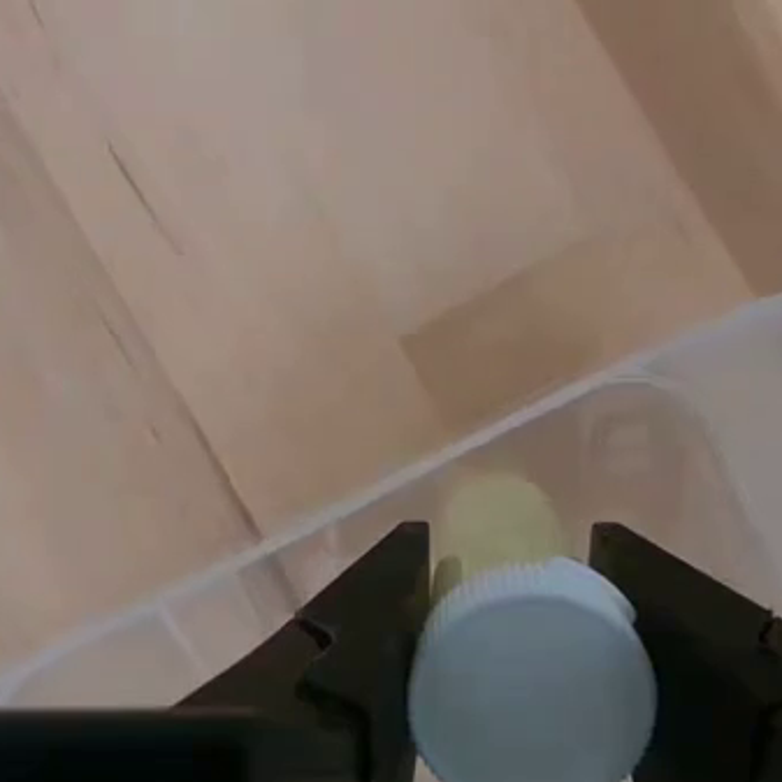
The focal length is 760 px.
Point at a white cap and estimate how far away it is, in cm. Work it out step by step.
Location: (532, 699)
Edge pixels: (408, 718), (648, 665)
Apparent span = √((648 - 408)² + (718 - 665)²) = 246 px
Real span ≈ 2.5 cm
Distance = focal length · real span / apparent span = 760 · 2.5 / 246 = 7.7 cm
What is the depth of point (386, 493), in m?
0.161
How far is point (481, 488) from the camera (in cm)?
16.1
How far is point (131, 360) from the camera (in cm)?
15.8
